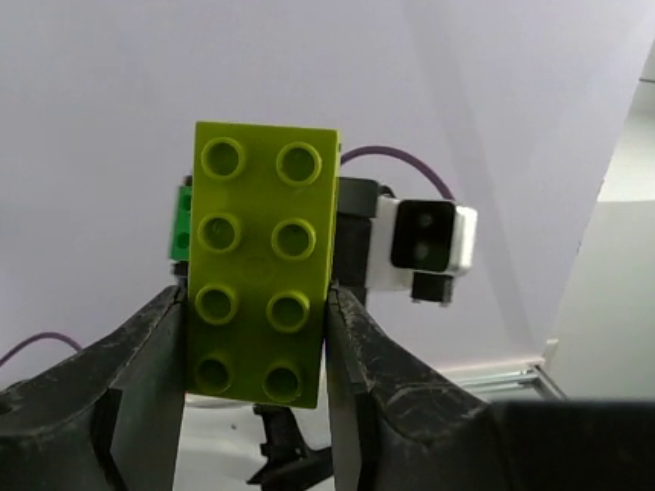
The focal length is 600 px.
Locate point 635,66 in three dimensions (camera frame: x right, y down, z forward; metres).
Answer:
(0.448, -0.262, 0.899)

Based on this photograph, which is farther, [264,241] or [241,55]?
[241,55]

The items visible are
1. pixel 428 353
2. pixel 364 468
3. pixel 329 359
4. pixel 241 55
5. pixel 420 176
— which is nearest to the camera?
pixel 364 468

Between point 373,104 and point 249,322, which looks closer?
point 249,322

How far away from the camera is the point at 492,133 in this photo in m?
0.88

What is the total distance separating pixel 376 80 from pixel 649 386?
104.5 cm

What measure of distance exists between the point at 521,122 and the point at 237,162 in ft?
2.69

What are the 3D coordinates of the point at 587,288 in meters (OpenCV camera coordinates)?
(0.493, 0.082, 1.185)

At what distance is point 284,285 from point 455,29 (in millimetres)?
726

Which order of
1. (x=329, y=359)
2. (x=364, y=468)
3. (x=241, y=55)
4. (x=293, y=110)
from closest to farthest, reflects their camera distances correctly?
(x=364, y=468) → (x=329, y=359) → (x=241, y=55) → (x=293, y=110)

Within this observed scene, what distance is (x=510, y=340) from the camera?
109.9cm

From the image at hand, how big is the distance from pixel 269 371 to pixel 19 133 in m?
0.66

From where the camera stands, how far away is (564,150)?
0.93m

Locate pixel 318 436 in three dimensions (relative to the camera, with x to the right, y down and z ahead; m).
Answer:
(-0.010, 0.196, 0.621)

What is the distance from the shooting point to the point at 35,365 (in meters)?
0.84

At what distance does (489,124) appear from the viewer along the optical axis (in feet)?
2.84

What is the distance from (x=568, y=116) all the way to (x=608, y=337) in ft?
1.89

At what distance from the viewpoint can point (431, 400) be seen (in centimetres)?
7.9

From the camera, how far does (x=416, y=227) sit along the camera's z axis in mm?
354

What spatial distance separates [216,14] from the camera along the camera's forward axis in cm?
67.9

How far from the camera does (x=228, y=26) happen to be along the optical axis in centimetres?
69.0

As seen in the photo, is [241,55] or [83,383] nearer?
[83,383]

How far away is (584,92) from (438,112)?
9.09 inches
